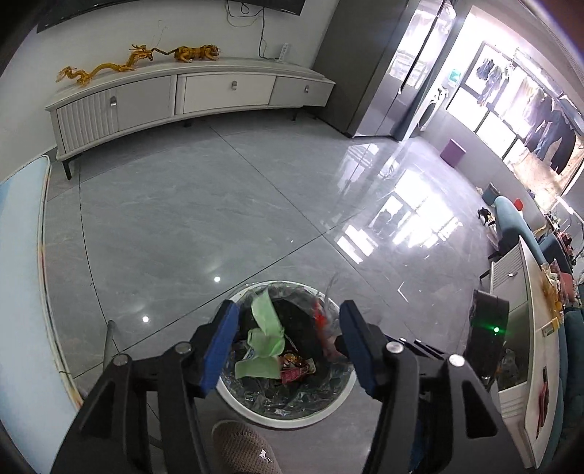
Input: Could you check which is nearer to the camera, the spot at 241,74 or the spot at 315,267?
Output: spot at 315,267
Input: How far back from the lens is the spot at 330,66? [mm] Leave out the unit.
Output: 1316
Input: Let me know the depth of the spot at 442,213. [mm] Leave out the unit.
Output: 1400
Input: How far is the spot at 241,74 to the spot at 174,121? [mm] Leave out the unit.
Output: 432
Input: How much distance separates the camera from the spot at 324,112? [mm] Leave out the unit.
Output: 1580
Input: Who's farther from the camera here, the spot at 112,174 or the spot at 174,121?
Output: spot at 174,121
